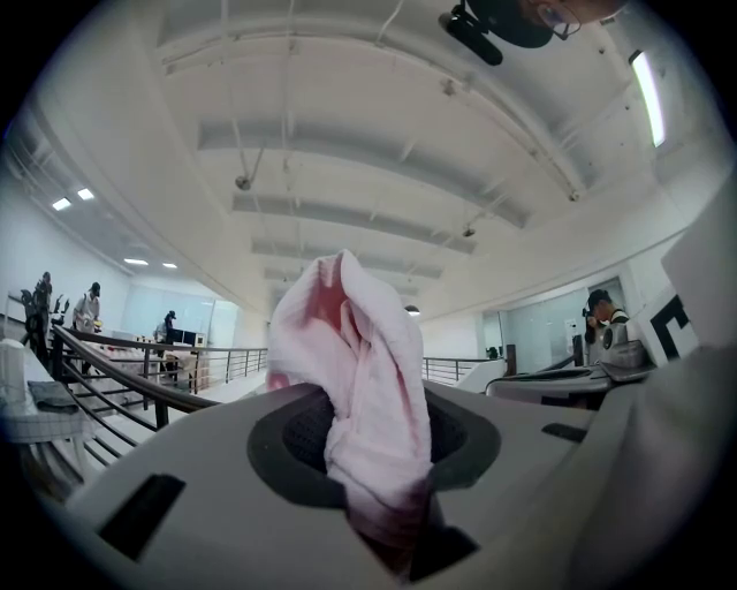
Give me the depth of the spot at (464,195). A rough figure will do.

236 centimetres, roughly.

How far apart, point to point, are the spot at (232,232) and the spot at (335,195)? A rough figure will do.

Roughly 235 centimetres in a straight line.

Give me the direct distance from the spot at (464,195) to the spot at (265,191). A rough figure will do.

It's about 341 centimetres.

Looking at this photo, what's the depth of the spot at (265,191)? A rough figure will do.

Somewhere near 261 centimetres.

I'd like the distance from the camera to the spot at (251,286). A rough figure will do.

It's roughly 435 centimetres from the lens.

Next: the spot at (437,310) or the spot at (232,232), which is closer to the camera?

The spot at (232,232) is nearer.

